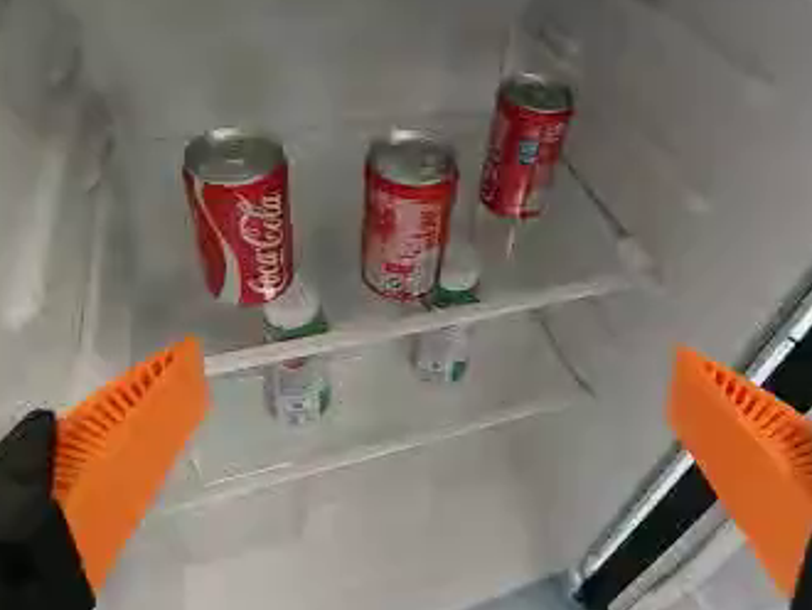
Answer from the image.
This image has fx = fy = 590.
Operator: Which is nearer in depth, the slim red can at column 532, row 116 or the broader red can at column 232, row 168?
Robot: the broader red can
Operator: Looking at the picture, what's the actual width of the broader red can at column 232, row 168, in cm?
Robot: 5.1 cm
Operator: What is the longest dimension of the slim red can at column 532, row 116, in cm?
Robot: 10.9 cm
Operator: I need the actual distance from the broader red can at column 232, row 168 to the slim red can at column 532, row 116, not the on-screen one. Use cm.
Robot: 20.7 cm
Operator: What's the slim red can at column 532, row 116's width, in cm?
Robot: 5.1 cm
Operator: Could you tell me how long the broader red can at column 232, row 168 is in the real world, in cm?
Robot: 11.0 cm
